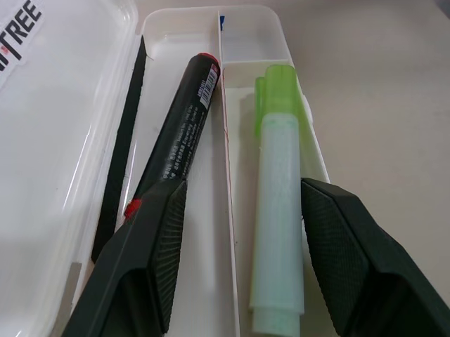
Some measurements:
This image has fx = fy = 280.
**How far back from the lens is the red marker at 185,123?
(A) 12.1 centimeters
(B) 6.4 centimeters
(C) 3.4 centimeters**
A

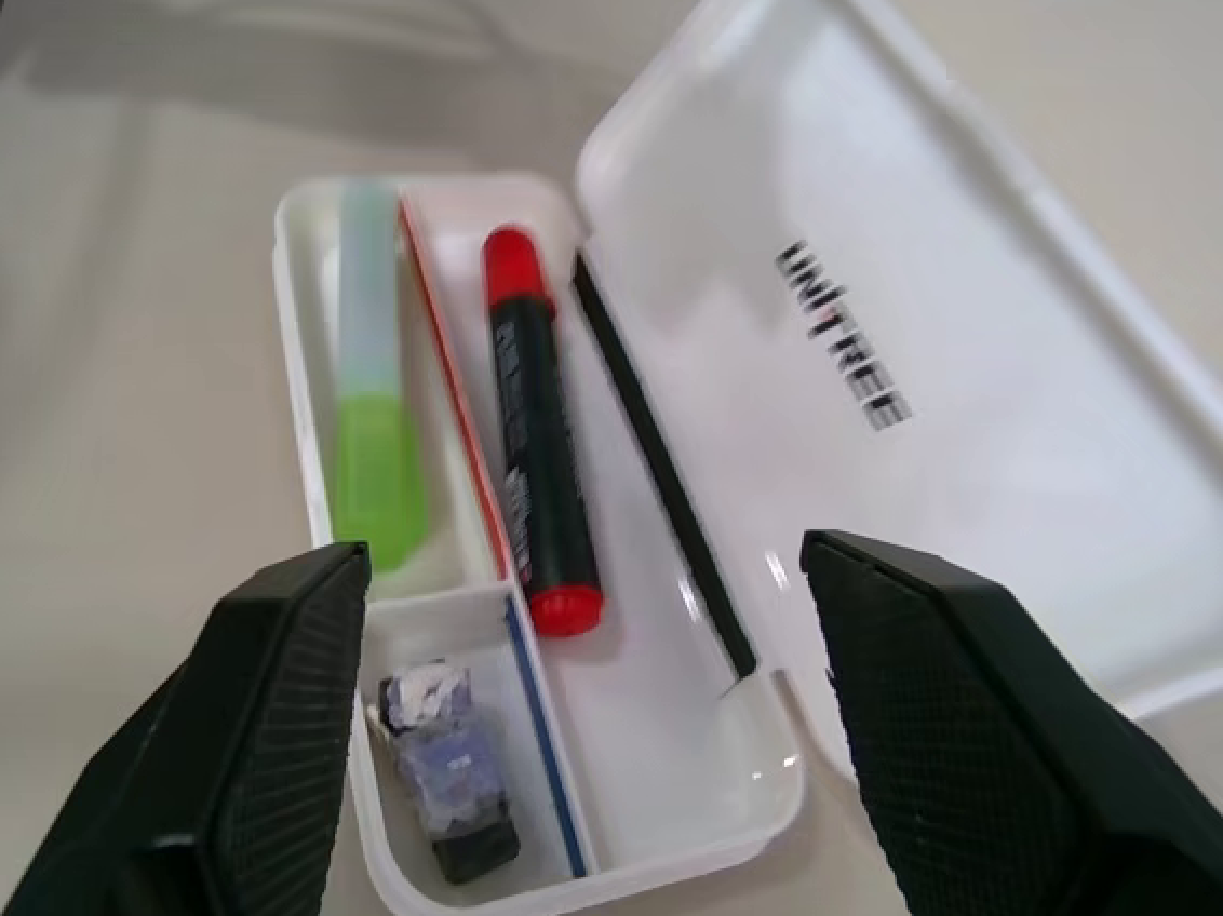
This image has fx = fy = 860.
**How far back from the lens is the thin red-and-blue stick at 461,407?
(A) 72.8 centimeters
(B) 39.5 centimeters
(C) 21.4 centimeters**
C

